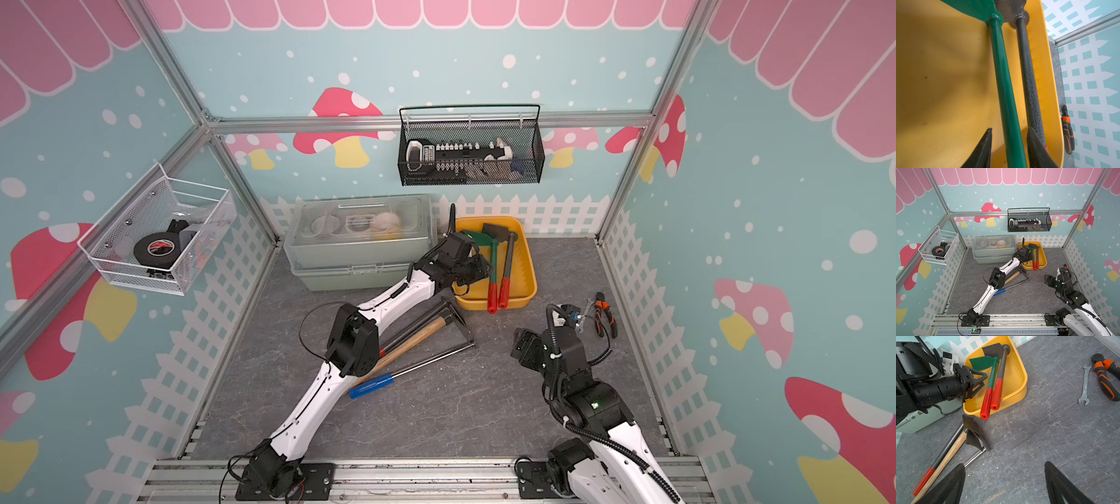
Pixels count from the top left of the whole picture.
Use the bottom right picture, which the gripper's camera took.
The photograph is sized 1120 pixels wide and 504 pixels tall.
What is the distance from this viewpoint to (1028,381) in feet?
1.20

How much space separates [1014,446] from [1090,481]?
18.4cm

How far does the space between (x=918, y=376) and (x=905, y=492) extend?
19.84 inches

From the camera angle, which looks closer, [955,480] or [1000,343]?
[955,480]

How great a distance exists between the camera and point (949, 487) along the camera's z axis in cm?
7.2

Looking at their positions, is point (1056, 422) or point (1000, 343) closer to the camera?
point (1056, 422)

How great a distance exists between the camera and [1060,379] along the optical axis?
0.32 metres

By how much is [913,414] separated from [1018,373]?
1.574 feet

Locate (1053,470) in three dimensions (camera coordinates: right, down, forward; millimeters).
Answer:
(39, 40, 83)

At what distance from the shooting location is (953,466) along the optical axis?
35.6 centimetres

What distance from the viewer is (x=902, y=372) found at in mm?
174

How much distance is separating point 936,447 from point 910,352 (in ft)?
1.25

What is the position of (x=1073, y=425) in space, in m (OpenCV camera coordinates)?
(0.174, 0.014, 0.261)

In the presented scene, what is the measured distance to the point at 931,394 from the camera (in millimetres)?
215

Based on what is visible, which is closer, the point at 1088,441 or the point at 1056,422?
the point at 1088,441

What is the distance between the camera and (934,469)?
361 millimetres

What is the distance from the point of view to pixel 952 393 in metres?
0.25
